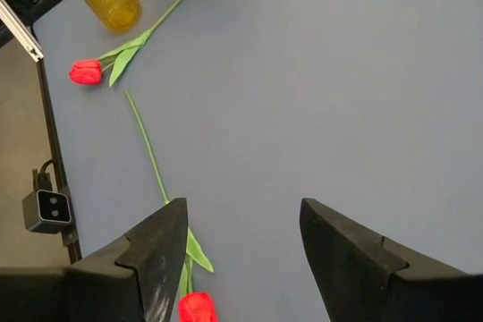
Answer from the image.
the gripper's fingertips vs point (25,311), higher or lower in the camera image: higher
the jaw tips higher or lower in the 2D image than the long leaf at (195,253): higher
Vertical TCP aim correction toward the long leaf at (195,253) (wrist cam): down
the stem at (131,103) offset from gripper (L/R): left: 5.4 inches
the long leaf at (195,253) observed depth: 11.9 inches
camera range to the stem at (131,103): 16.3 inches
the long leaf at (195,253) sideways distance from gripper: left: 1.4 inches
